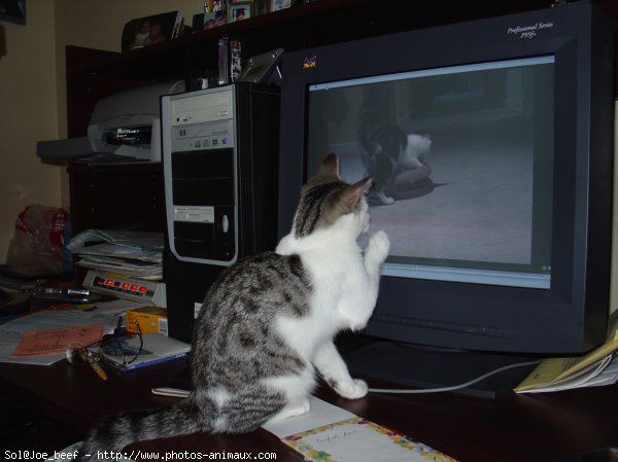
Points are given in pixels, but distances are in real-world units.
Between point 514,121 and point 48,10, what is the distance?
2328mm

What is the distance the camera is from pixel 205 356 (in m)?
0.86

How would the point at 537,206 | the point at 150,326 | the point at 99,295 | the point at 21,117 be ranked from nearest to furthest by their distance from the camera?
the point at 537,206 < the point at 150,326 < the point at 99,295 < the point at 21,117

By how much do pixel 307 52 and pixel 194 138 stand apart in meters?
0.29

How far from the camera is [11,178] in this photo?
7.68 feet

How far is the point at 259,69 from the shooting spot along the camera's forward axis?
1.22m

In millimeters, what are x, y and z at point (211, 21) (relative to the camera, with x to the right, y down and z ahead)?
(-277, -598, 1575)

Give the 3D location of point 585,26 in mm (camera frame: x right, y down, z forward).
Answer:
(386, -286, 772)

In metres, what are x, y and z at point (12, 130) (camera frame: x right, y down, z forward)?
(-1.25, -0.43, 2.33)

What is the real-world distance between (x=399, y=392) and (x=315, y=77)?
1.90 ft

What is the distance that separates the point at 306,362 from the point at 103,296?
940mm

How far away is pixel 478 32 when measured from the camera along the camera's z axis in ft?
2.80

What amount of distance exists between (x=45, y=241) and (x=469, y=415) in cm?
192

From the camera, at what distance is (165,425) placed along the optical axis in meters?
0.80

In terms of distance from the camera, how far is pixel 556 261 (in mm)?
813

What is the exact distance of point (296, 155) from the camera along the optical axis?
1.05 m

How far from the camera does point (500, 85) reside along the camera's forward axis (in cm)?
85

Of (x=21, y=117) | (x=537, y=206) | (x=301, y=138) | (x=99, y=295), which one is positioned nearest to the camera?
(x=537, y=206)

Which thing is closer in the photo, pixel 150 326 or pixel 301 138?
pixel 301 138

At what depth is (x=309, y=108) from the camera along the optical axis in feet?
3.43

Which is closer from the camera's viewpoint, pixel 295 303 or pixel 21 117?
pixel 295 303

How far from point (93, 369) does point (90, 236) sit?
644mm
